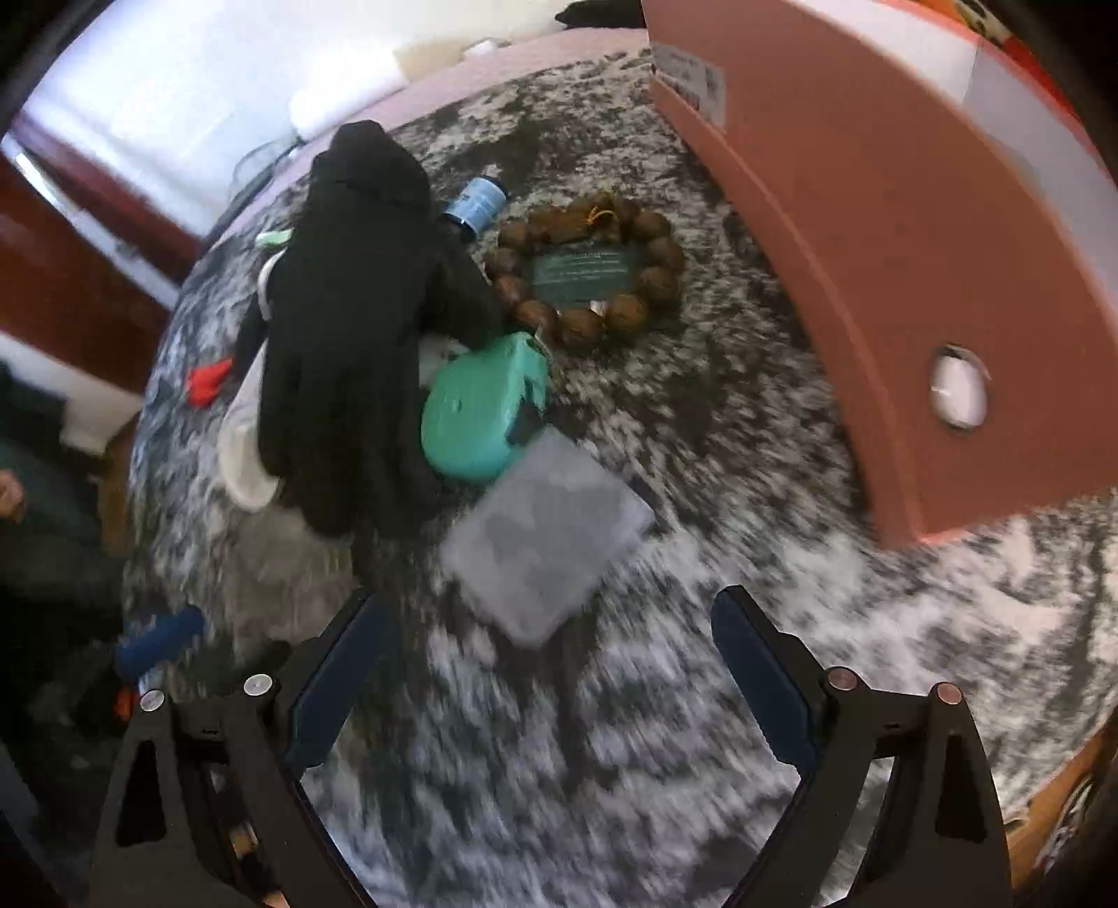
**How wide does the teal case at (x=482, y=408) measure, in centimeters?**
7.6 centimeters or so.

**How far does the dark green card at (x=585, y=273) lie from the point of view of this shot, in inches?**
About 9.5 inches from the camera.

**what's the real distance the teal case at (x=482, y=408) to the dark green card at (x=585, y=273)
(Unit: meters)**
Estimated: 0.092 meters.

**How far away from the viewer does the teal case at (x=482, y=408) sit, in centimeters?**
Its depth is about 21.7 centimeters.

